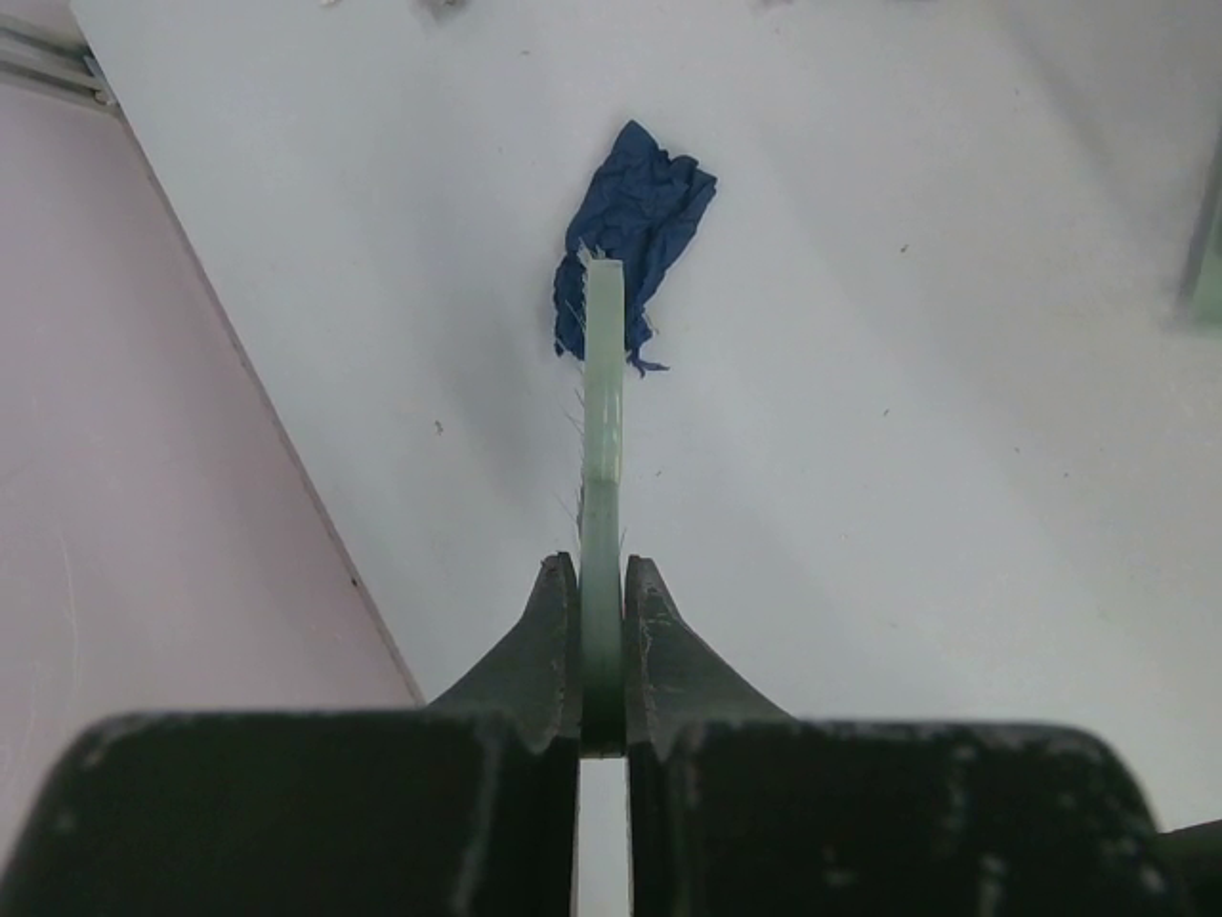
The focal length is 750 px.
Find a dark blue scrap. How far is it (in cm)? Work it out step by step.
Location: (646, 199)
Opposite edges: (567, 230), (676, 259)
Size in the image = sqrt((676 - 567)**2 + (259 - 230)**2) = 113 px
Actual size ~ 5.8 cm
Depth = focal length * actual size / size in the image = 750 * 5.8 / 113 = 38.5 cm
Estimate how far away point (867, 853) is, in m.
0.038
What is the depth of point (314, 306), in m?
0.453
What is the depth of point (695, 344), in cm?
36.8
